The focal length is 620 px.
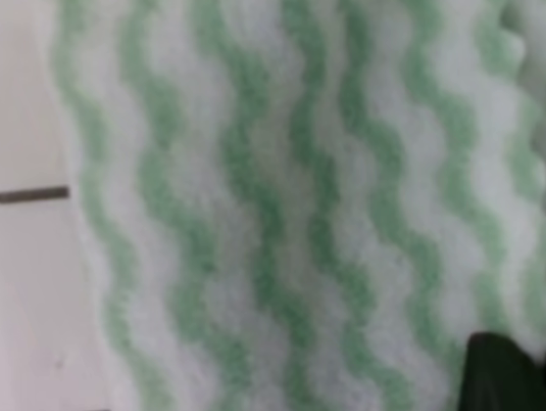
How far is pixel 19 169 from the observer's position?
0.13 metres

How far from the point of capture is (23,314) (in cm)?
13.2

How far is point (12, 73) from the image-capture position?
0.417 ft

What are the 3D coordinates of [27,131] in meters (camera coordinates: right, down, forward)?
(-0.051, -0.015, 0.128)

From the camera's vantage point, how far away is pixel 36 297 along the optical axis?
5.18 inches

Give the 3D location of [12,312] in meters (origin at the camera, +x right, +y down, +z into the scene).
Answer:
(-0.055, 0.023, 0.132)

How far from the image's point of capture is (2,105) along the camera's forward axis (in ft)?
0.42

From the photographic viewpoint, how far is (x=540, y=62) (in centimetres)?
15.1

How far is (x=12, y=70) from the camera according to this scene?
5.00 inches

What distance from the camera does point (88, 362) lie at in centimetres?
13.3

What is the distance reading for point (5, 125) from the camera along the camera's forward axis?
0.13 m

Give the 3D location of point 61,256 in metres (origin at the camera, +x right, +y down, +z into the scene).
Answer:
(-0.045, 0.011, 0.131)
